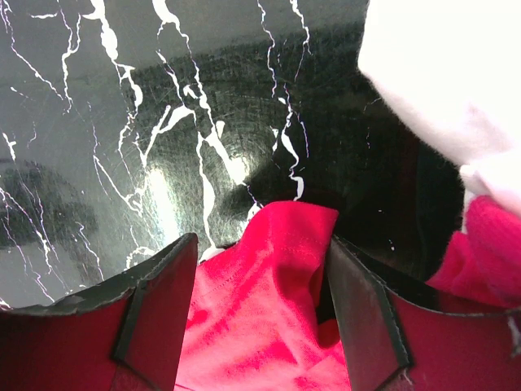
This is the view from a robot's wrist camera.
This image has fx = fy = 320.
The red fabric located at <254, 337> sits 2.2 inches from the gripper's fingertips.
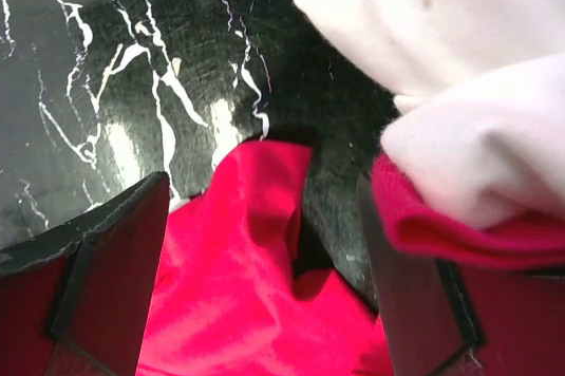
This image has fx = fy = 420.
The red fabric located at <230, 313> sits 3.3 inches from the gripper's fingertips.
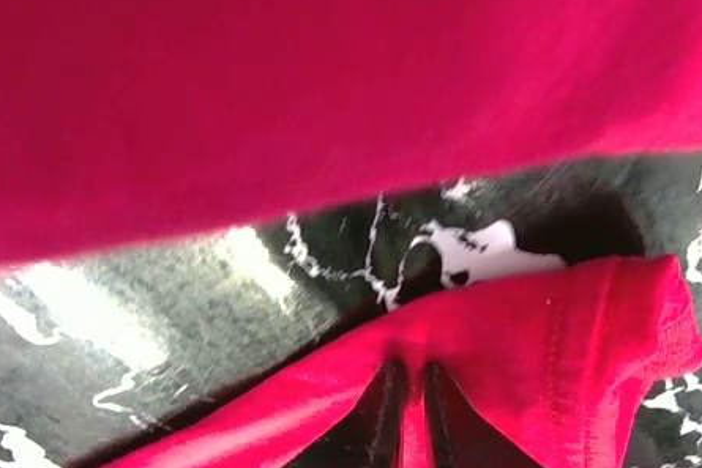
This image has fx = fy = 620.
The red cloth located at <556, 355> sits 1.5 inches from the gripper's fingertips.
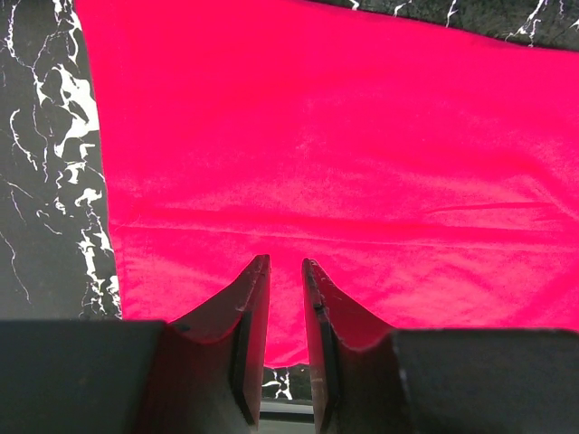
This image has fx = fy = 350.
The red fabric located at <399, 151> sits 4.6 inches from the gripper's fingertips.
